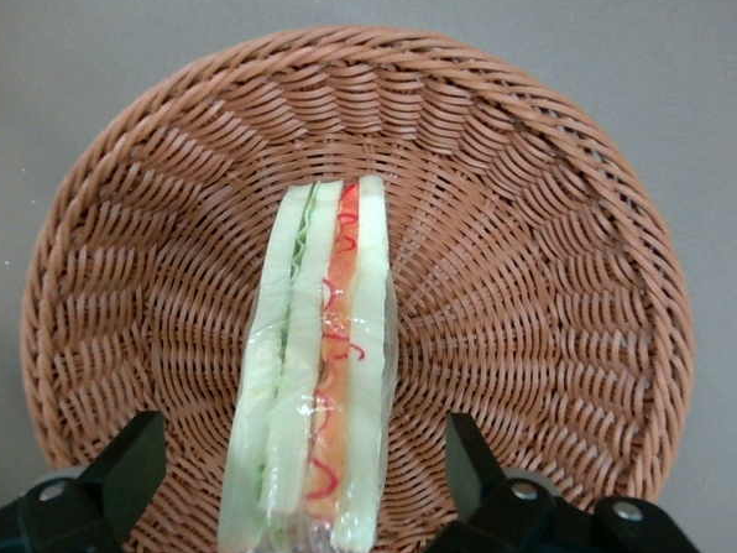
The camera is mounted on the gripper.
Which way the basket at pixel 527,274 moves to reach the sandwich at pixel 317,384, left or right in the image: left.
toward the basket at pixel 527,274, the camera-relative depth direction for the sandwich at pixel 317,384: farther
The vertical direction in the picture that takes the sandwich at pixel 317,384 to the basket at pixel 527,274 is up.
